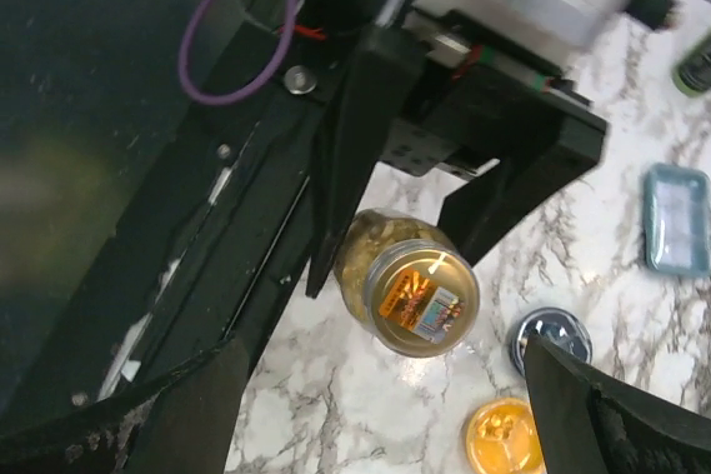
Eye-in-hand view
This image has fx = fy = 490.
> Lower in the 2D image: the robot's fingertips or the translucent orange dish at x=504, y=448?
The translucent orange dish at x=504, y=448.
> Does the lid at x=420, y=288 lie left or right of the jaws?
Right.
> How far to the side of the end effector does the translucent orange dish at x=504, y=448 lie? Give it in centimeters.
9.4 cm to the right.
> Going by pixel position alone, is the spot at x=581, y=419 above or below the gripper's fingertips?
Below.
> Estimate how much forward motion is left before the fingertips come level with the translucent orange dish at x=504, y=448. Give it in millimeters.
About 85 mm.
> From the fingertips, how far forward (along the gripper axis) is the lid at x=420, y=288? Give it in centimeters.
About 2.5 cm.
